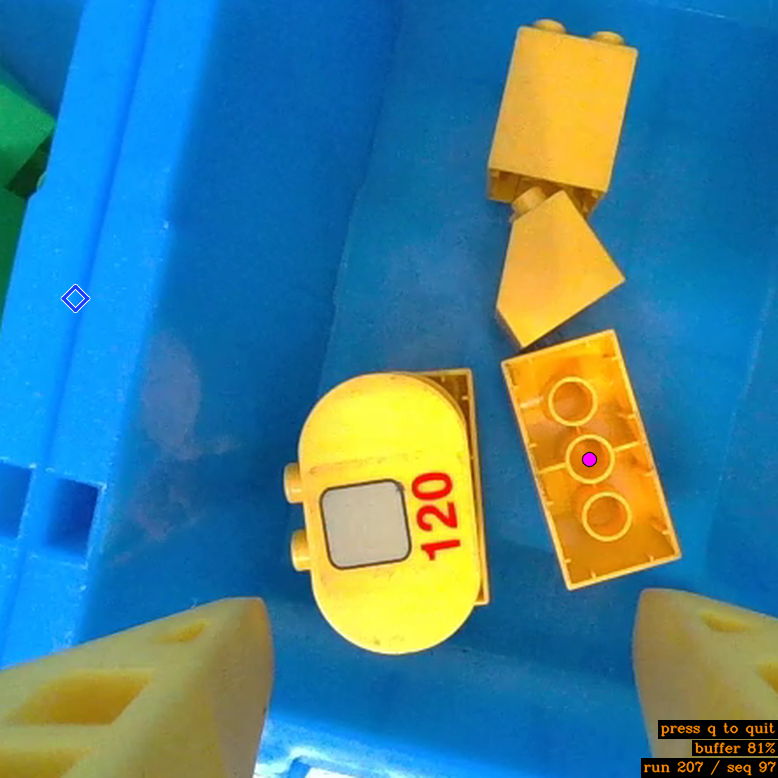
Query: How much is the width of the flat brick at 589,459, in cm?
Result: 3.1
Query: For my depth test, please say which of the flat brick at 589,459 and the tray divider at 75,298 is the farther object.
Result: flat brick
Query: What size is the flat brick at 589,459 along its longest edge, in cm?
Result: 6.4
